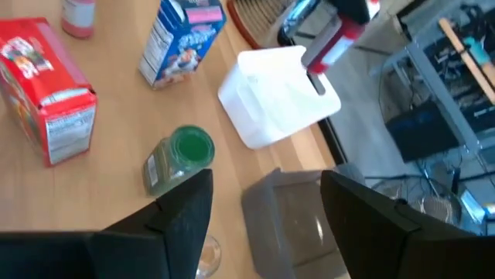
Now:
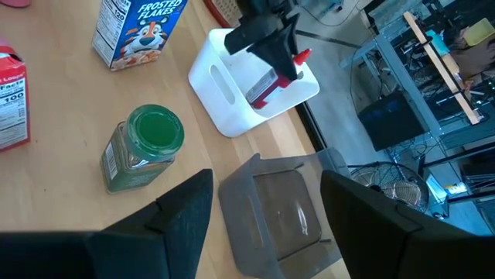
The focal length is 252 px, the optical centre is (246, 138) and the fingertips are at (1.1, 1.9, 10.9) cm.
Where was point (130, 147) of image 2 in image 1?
[170, 161]
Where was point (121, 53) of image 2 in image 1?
[162, 75]
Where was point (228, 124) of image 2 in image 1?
[252, 138]
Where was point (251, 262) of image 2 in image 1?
[269, 266]
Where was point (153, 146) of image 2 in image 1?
[189, 160]
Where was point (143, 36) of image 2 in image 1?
[181, 60]
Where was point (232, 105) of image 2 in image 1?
[256, 122]
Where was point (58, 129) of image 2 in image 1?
[110, 141]
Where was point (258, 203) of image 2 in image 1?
[277, 212]
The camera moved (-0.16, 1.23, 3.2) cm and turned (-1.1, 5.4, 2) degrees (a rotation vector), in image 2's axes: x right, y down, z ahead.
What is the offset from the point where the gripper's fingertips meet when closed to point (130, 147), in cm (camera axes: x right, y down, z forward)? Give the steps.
Same point in image 1: (170, 161)
Lens distortion: small, but the parallax is too slight for a reliable depth
Depth ≈ 18.6 cm
Right of the camera = (x - centre x) × depth / focal length = (130 - 246) × 18.6 / 252 = -8.6 cm
Down from the camera = (y - centre y) × depth / focal length = (147 - 138) × 18.6 / 252 = 0.7 cm
From the fingertips = (right, down, depth) - fingertips = (-8.6, 0.7, 18.6) - (1.1, 1.9, 10.9) = (-9.7, -1.2, 7.7) cm
Is that point where the fingertips would close? no
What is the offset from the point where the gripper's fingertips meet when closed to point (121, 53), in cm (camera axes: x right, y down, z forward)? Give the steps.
Same point in image 1: (162, 75)
Lens distortion: small
With the camera's turn undone = (162, 75) rotated by (1.1, -5.4, -2) degrees = (132, 71)
Disparity in y = 71 - 53 = 18 px
Pixels from centre = 71 - 138 = -67 px
Depth = (focal length × move down - pixels from centre × move ahead) / disparity = (252 × 1.23 - (-67) × 3.2) / 18 = (309.96 - (-214.4)) / 18 = 524.36 / 18 = 29.1 cm
Right of the camera = (x - centre x) × depth / focal length = (121 - 246) × 29.1 / 252 = -14.4 cm
Down from the camera = (y - centre y) × depth / focal length = (53 - 138) × 29.1 / 252 = -9.8 cm
From the fingertips = (right, down, depth) - fingertips = (-14.4, -9.8, 29.1) - (1.1, 1.9, 10.9) = (-15.5, -11.7, 18.2) cm
Is that point where the fingertips would close? no
